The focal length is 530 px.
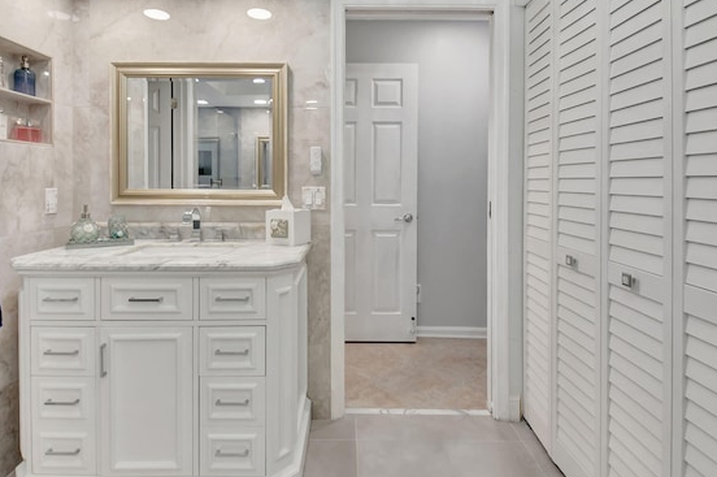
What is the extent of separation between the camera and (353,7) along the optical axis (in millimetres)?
2629

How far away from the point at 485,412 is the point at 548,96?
1.63m

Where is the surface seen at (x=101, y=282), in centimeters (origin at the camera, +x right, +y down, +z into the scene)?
(-94, 16, 191)

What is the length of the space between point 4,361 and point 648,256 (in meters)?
2.39

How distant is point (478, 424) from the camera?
268 cm

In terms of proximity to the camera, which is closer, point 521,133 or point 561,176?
point 561,176

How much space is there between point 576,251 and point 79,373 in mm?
1922

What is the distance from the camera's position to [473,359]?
12.2 ft

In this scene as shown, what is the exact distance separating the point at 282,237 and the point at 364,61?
84.9 inches

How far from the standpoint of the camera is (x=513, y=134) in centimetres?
268

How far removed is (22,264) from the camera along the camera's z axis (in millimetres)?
1875

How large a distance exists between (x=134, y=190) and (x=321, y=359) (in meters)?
1.27

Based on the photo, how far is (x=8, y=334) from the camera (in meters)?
2.14

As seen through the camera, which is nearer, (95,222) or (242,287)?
(242,287)

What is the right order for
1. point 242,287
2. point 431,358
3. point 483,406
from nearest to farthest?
point 242,287
point 483,406
point 431,358

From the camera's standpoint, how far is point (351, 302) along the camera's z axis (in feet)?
13.3

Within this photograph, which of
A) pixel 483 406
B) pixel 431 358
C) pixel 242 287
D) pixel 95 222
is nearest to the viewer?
pixel 242 287

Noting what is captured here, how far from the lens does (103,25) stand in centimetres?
257

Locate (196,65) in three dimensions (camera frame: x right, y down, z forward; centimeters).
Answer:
(-80, -85, 258)

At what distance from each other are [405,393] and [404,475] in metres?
0.89

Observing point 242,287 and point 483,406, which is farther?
point 483,406

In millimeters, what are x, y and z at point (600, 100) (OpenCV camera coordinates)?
(832, -473, 1827)

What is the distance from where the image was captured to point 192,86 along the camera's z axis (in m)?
2.59
